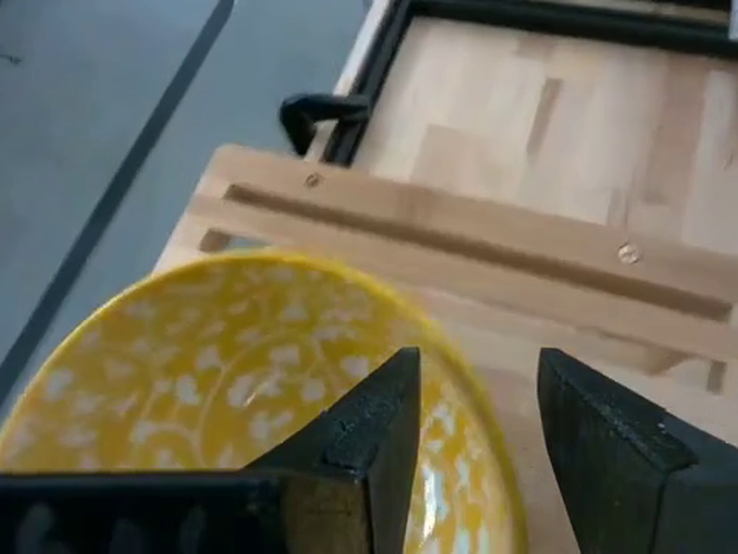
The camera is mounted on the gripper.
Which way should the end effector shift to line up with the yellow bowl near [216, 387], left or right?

left

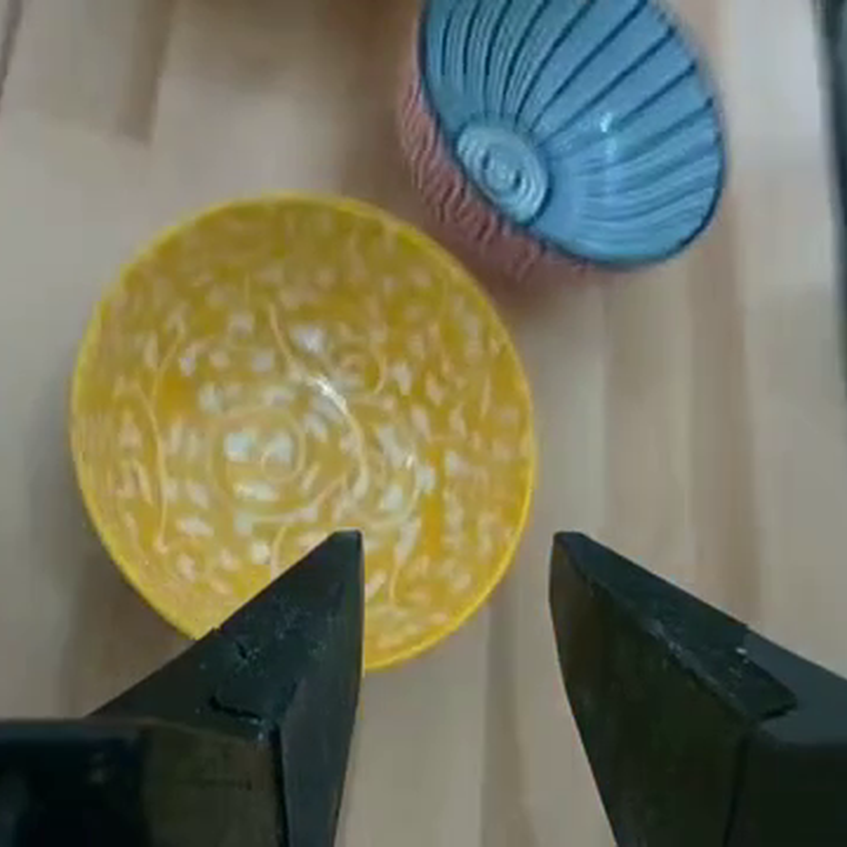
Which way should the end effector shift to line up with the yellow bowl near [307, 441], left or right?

left

